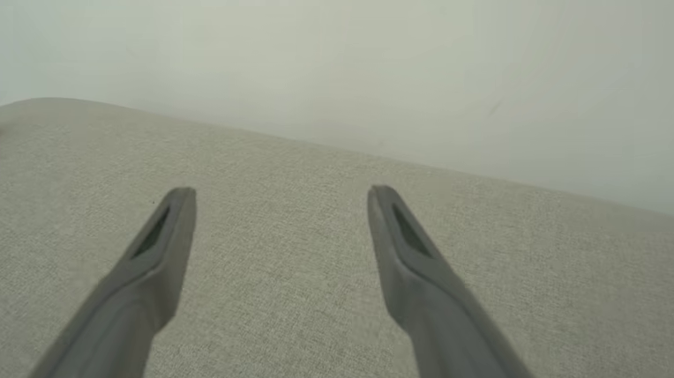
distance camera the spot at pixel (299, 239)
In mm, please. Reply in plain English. About 282 millimeters.
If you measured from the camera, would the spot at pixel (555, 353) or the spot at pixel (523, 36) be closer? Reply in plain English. The spot at pixel (555, 353), I think.
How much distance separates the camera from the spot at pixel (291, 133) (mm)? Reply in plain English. It's roughly 585 millimeters from the lens.
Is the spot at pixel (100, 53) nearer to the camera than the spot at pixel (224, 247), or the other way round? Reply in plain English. The spot at pixel (224, 247) is nearer.
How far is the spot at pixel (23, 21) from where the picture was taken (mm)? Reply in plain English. Looks like 676 millimeters.
